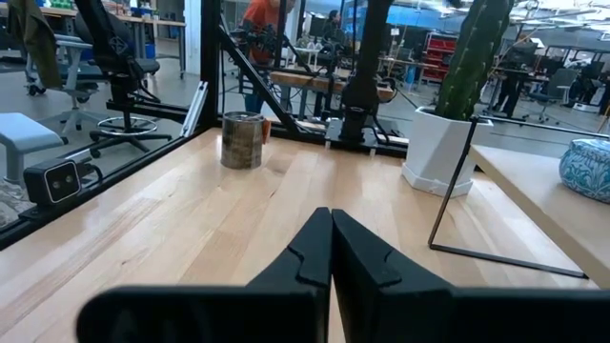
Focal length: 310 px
<question>Along the viewing direction, how far away is the spot at pixel (79, 232)? Round it. Reply in plain English.</question>
<answer>I'd estimate 35 centimetres.</answer>
<question>What's the depth to the spot at pixel (547, 49)? Round it. Reply in plain English.</question>
<answer>Maybe 368 centimetres.</answer>
<question>How much farther into the scene does the spot at pixel (149, 159) lie than the spot at pixel (223, 239)? Round it. Reply in plain English.</question>
<answer>19 centimetres, approximately.</answer>
<question>Camera distance of the spot at pixel (432, 275)? Round it. Reply in plain English.</question>
<answer>The spot at pixel (432, 275) sits about 6 centimetres away.</answer>
<question>Distance, the spot at pixel (149, 159) to the spot at pixel (79, 232)? Round it. Reply in plain English.</question>
<answer>About 23 centimetres apart.</answer>
<question>Find the depth of the spot at pixel (598, 78). Round it. Reply in plain English.</question>
<answer>The depth is 360 centimetres.</answer>
